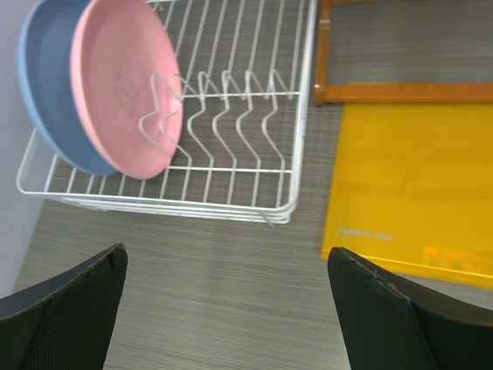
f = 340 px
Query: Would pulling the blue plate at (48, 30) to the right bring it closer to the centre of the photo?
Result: yes
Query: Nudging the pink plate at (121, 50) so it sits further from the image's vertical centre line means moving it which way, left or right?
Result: left
